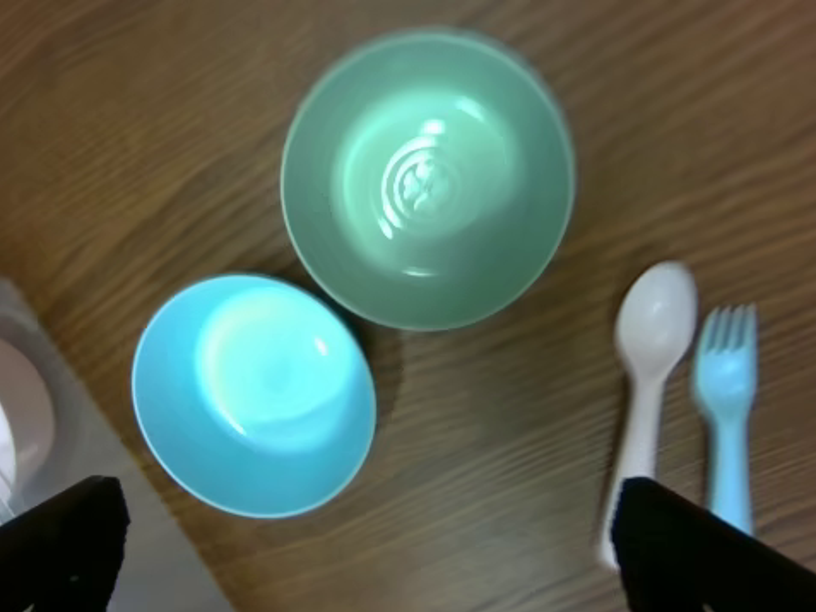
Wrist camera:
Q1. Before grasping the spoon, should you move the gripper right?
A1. Yes

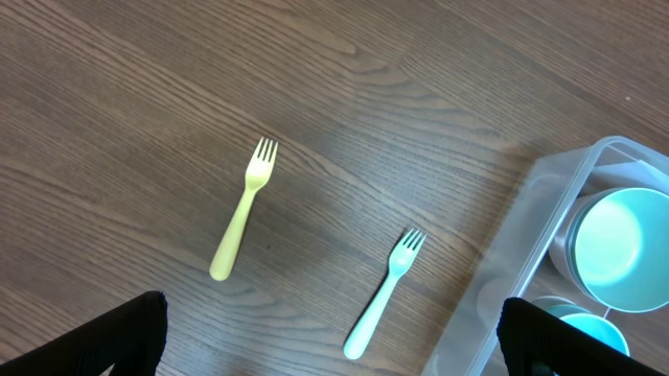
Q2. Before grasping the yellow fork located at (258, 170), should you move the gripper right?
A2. No

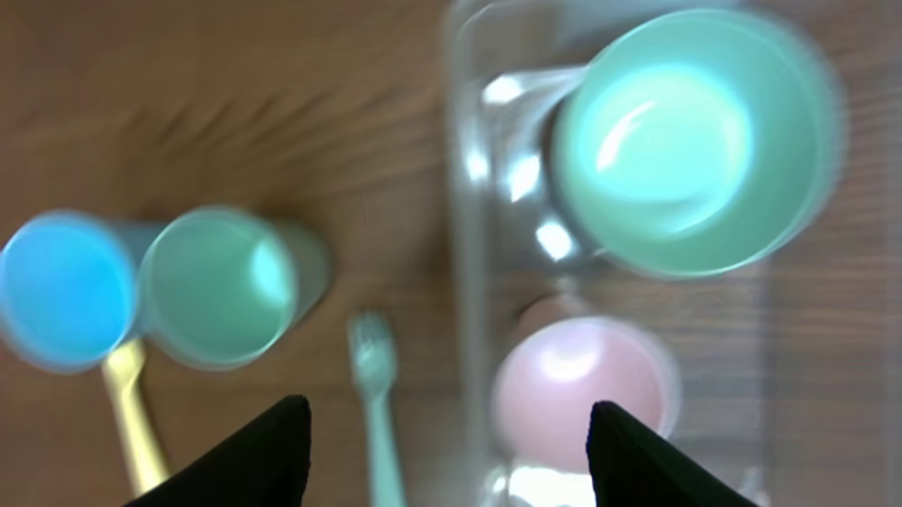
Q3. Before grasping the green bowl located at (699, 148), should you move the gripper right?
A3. Yes

